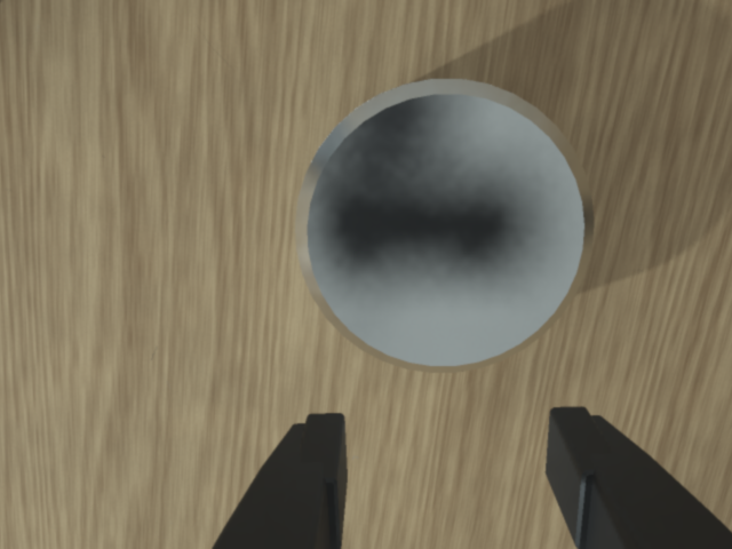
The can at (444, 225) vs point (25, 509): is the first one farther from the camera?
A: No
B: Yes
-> A
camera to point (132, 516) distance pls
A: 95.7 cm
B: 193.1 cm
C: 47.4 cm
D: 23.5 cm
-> D
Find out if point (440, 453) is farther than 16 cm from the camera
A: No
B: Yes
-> B
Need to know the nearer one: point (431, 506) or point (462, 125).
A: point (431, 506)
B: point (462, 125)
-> B
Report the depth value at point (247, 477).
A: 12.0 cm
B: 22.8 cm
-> B
